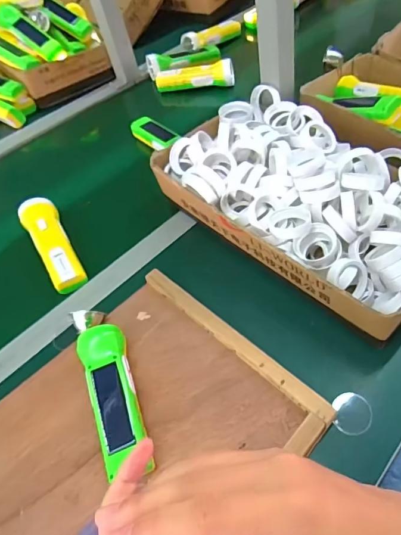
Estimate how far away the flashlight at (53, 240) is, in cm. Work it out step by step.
Opposite edges: (30, 198), (77, 289)
Actual span ~ 14.9 cm
Span in the image = sqrt((77 - 30)**2 + (289 - 198)**2) = 102 px
Focal length ~ 400 px
Distance = focal length * actual span / span in the image = 400 * 14.9 / 102 = 58.4 cm
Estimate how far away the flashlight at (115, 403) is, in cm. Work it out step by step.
Opposite edges: (86, 329), (119, 468)
Actual span ~ 15.5 cm
Span in the image = sqrt((119 - 86)**2 + (468 - 329)**2) = 143 px
Distance = focal length * actual span / span in the image = 400 * 15.5 / 143 = 43.4 cm
